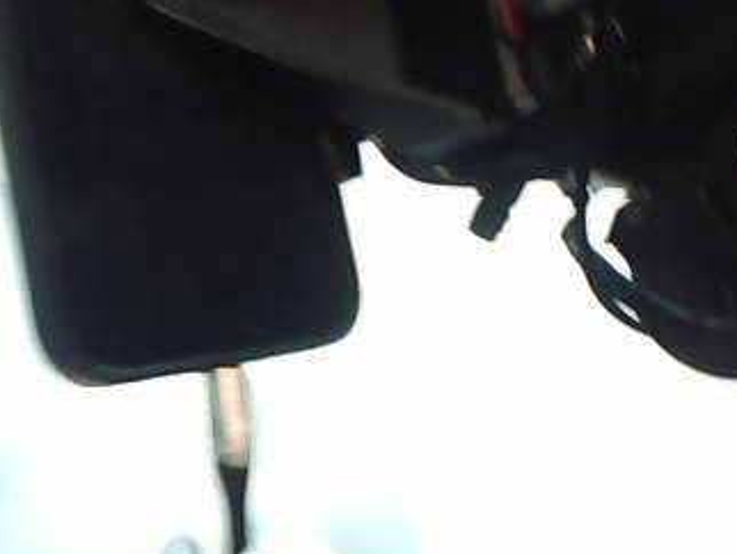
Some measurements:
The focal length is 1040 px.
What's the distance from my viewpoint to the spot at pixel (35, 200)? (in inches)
It's roughly 7.1 in from the lens.

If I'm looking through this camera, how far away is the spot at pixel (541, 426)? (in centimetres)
The spot at pixel (541, 426) sits about 55.3 cm away.

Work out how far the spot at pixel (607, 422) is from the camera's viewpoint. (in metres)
0.595 m from the camera.

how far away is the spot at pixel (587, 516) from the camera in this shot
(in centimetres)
It's roughly 52.9 cm from the lens.

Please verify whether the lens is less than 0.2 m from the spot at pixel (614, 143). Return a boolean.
false

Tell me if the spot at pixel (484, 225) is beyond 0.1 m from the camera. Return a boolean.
true

